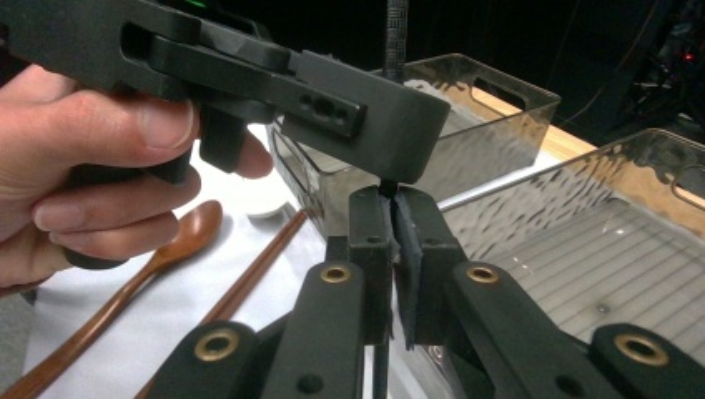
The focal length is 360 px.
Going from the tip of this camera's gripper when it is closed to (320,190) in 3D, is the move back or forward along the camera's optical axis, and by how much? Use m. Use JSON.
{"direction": "forward", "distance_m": 0.161}

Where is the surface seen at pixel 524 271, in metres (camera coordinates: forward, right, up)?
(0.279, 0.134, -0.057)

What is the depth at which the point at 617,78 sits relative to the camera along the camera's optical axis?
125.2 cm

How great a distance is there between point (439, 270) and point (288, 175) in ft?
0.921

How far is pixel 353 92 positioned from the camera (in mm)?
89

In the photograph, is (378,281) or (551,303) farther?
(551,303)

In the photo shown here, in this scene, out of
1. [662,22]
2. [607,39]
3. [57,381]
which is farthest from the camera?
[607,39]

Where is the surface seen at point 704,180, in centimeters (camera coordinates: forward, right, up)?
(28.3, 27.7, 1.5)

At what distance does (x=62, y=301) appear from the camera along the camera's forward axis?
26.9 centimetres

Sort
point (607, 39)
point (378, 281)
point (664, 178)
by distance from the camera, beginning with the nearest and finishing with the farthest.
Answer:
point (378, 281) < point (664, 178) < point (607, 39)

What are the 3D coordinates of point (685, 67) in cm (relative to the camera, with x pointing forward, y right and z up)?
(147.9, 137.1, 54.1)

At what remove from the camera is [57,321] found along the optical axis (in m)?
0.257

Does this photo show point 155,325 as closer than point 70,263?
No

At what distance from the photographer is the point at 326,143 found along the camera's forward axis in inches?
3.76

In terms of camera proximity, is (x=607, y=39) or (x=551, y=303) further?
(x=607, y=39)

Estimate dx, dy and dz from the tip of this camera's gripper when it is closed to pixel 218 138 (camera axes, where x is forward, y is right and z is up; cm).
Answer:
(1.4, -5.6, 2.8)

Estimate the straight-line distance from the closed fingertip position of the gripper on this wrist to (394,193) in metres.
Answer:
0.016

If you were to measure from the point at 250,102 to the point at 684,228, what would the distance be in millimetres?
376

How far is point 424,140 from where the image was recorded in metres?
0.091

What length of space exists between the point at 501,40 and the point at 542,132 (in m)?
1.238

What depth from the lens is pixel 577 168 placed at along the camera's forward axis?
278mm

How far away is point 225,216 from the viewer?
1.097 feet

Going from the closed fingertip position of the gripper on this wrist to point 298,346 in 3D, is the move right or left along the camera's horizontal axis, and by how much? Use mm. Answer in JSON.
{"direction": "left", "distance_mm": 17}

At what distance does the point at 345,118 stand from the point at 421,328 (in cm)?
5.3

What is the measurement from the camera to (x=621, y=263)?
283 mm

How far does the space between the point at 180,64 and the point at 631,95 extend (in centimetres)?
172.4
